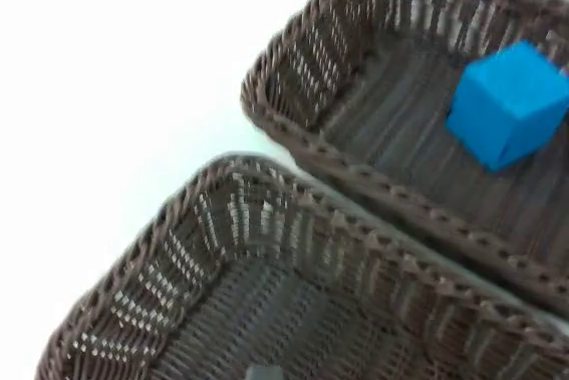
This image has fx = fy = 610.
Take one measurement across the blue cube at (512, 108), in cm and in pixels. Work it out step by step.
Real size ≈ 7.4 cm
Endpoints: (469, 64), (546, 142)
Apparent size = √((546 - 469)² + (142 - 64)²) = 110 px
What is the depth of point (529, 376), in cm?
32.7
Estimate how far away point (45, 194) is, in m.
0.445
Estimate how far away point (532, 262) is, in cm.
32.4
